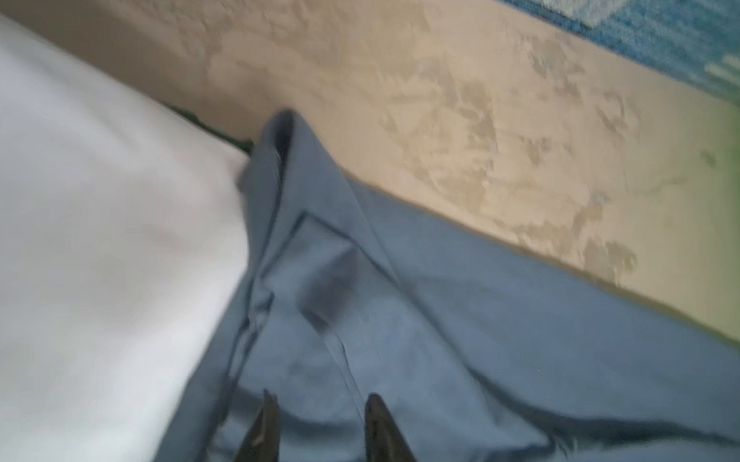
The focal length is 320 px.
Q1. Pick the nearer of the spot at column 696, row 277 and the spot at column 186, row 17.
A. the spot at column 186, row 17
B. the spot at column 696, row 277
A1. A.

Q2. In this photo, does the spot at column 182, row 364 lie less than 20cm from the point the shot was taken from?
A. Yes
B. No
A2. A.

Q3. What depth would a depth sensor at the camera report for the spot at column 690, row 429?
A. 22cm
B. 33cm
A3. B.

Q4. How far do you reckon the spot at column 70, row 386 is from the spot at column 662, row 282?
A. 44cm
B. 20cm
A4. A.

